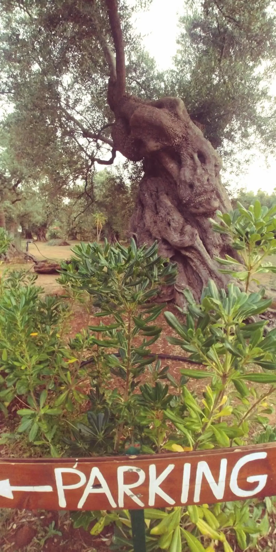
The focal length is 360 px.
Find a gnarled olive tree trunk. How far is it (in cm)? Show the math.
Location: (175, 187)
Endpoints: (148, 102), (198, 298)
Span in pixels = √((198 − 148)² + (298 − 102)²) = 202 px
Actual span ≈ 281.2 cm
Depth = focal length × actual span ÷ span in pixels = 360 × 281.2 ÷ 202 = 501.1 cm
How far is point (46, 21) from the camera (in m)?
4.956
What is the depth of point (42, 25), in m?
5.013
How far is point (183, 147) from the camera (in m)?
4.973
